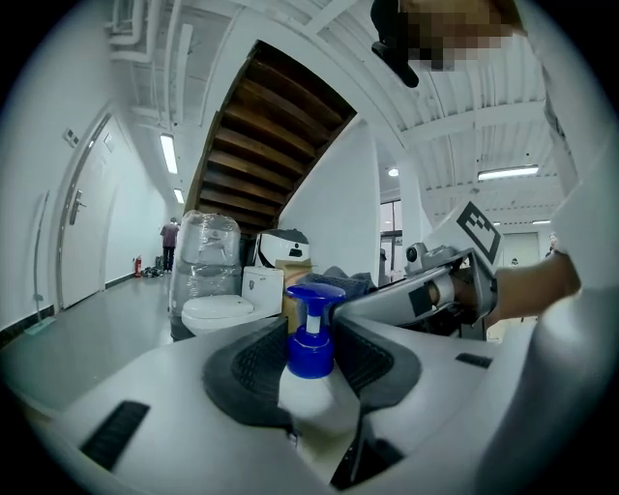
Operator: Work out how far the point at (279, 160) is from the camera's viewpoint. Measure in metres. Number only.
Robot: 1.59
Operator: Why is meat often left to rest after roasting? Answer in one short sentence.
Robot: Resting helps the meat keep more of its juices when it is cut.
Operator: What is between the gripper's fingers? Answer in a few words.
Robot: A bottle with a blue pump top
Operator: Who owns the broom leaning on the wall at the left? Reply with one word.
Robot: Unknown
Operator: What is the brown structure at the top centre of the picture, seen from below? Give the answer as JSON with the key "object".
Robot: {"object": "staircase"}
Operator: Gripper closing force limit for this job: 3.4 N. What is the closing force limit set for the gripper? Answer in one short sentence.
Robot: The closing force limit is 3.4 N.
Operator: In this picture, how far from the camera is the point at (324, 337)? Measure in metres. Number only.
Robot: 0.09
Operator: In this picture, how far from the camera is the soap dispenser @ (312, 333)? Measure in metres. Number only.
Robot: 0.09
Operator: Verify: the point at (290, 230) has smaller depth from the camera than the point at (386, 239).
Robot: yep
